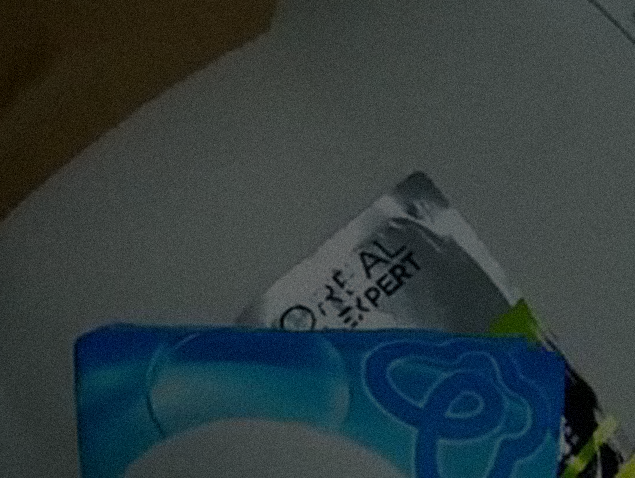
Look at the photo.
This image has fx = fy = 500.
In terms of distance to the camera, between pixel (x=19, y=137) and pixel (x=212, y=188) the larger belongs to pixel (x=212, y=188).
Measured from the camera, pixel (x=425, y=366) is 69 millimetres away.
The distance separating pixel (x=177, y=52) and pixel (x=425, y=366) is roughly 162 millimetres.
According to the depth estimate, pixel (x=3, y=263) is 164 millimetres from the camera.
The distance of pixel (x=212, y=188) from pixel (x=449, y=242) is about 92 millimetres.
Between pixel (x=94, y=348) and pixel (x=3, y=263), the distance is 130 millimetres.
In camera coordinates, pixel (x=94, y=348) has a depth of 68 millimetres.
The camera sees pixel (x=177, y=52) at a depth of 181 millimetres.
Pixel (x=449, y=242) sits 187 millimetres from the camera.
